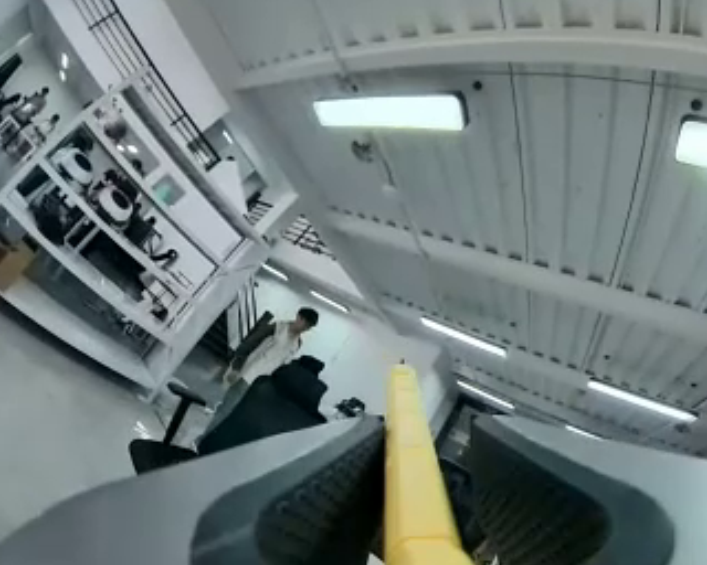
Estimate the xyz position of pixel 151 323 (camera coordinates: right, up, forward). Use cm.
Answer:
(-188.5, -39.4, 300.4)

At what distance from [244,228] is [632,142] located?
333.5 cm

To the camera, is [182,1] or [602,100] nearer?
[602,100]

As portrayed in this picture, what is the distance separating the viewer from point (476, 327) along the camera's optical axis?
4558 mm

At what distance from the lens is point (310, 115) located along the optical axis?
2945 mm

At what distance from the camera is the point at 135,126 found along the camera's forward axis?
22.737 ft

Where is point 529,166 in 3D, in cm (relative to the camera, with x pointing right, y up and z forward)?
(111.5, 75.1, 186.9)

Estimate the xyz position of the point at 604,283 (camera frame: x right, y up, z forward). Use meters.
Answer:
(2.000, -0.043, 2.215)

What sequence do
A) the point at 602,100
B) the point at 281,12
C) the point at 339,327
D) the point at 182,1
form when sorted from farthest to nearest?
the point at 339,327 > the point at 182,1 > the point at 281,12 > the point at 602,100

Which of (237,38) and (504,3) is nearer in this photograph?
(504,3)

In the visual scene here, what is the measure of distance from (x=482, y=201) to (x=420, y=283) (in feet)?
6.995

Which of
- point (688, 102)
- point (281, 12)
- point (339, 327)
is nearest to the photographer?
point (688, 102)

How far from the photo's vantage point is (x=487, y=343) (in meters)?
3.671

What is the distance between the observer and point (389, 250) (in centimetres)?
423.2

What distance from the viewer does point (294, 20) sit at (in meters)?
2.070

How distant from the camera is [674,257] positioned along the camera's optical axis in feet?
5.119

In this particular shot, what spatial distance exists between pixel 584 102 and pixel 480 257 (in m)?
1.791

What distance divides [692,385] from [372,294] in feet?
15.179

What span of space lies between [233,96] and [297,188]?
4.190 feet

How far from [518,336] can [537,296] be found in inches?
47.46

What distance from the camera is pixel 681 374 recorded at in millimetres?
2377

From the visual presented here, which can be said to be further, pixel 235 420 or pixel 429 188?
pixel 429 188

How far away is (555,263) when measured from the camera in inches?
95.69
